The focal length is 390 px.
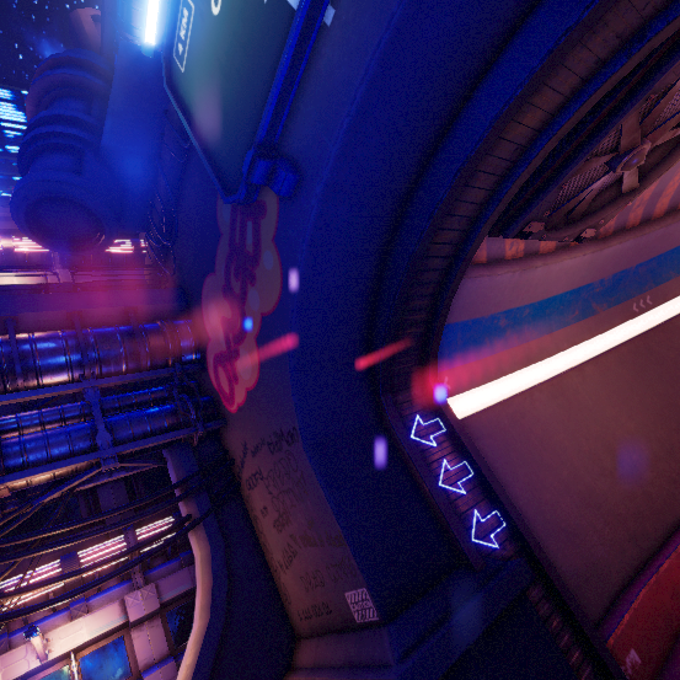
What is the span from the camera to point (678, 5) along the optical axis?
6.98m

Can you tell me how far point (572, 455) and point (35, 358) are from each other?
17.2 metres

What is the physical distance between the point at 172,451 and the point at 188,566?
451 centimetres

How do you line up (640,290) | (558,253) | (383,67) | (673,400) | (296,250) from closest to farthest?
(383,67) → (296,250) → (558,253) → (673,400) → (640,290)

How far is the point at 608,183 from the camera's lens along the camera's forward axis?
12574 mm

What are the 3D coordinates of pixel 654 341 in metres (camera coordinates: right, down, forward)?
(14.56, 0.10, 18.59)

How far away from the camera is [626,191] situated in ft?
41.3

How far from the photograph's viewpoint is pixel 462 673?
7.21 meters

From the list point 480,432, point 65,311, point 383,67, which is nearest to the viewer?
point 383,67

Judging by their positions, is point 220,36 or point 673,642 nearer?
point 220,36

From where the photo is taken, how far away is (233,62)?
26.3ft

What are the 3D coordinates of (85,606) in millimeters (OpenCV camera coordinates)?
(-7640, 8018, 11328)

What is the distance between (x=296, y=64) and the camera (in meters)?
6.68

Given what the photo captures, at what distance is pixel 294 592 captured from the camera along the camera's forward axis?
10.3 m

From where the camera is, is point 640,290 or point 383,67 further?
point 640,290

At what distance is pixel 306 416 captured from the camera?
9.24 meters

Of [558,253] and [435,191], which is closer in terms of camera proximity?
[435,191]

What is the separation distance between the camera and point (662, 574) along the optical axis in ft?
38.1

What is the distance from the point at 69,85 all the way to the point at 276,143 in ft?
34.9

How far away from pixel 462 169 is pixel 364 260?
2764 mm

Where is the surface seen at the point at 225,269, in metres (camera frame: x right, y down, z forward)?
(-3.20, -1.93, 10.98)

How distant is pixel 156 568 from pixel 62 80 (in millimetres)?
16490

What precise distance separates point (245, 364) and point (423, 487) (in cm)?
569
